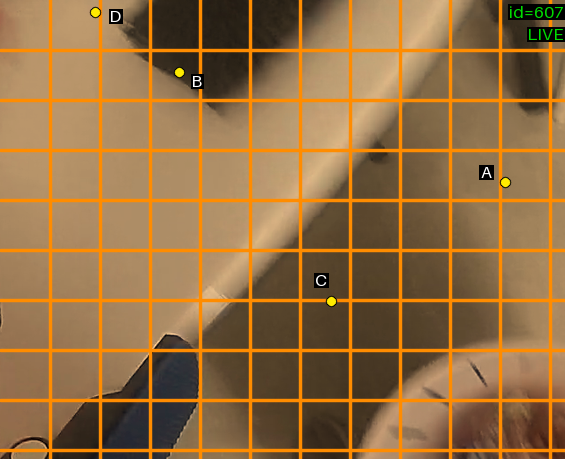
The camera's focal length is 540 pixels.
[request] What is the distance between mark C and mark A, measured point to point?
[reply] Approximately 403 mm.
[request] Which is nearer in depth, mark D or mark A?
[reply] mark D
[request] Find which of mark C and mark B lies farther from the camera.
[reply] That's mark C.
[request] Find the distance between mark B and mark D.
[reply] My estimate is 144 mm.
